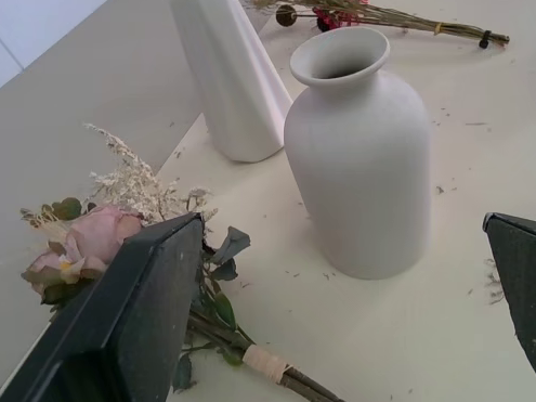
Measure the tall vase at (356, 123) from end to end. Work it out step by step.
Physical size ~ 14.4 cm
Edges: (355, 27), (359, 277)
Size in the image = sqrt((359 - 355)**2 + (277 - 27)**2) = 250 px
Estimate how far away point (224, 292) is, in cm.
29.5
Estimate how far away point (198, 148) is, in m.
0.41
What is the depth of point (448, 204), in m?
0.30
